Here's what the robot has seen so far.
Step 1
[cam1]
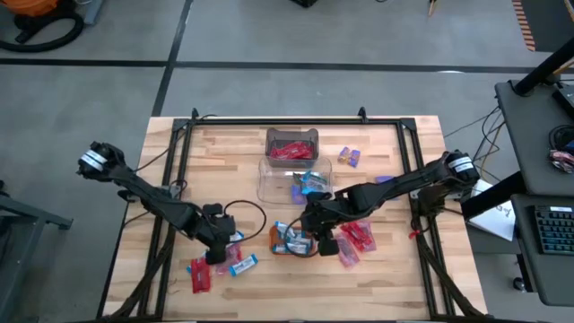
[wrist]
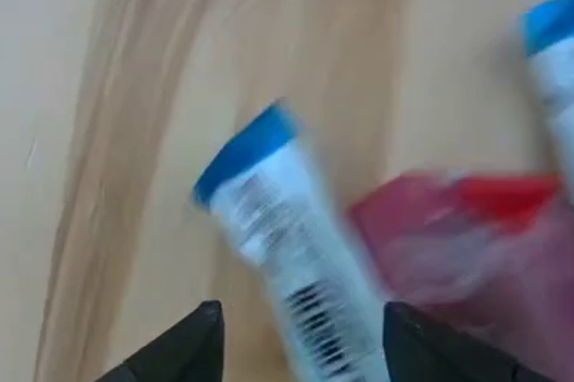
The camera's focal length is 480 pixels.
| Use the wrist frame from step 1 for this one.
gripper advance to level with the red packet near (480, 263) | 1.1 inches |
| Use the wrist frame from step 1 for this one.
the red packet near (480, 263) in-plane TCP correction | 2.0 inches right, then 0.1 inches up |
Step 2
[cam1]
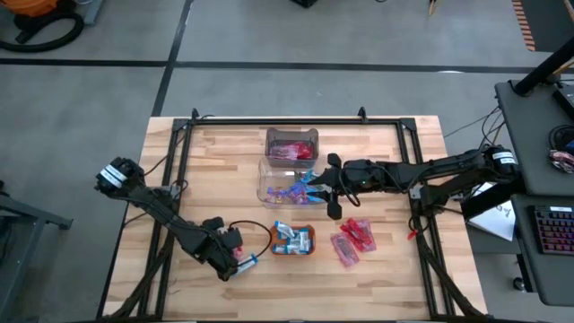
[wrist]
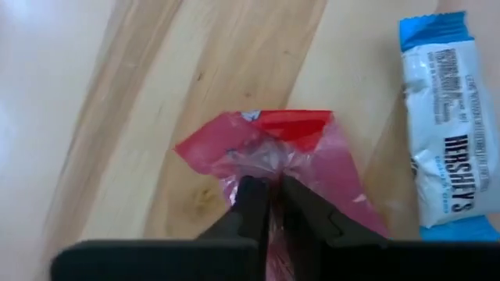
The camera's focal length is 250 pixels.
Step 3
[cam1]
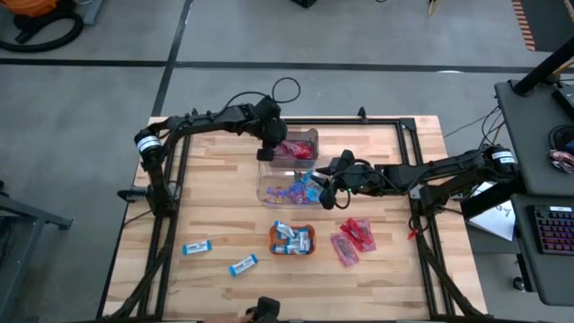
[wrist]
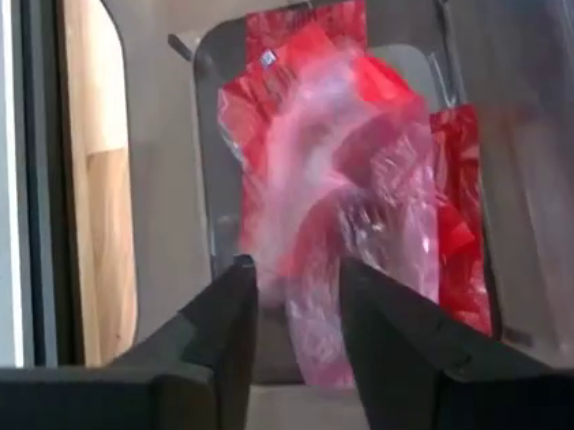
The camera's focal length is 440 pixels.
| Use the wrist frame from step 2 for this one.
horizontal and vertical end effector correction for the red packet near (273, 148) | 0.1 inches left, then 0.6 inches up |
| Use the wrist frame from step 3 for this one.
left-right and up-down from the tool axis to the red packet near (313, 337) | 0.4 inches right, then 2.3 inches down |
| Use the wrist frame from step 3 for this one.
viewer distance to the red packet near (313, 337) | 7.0 inches |
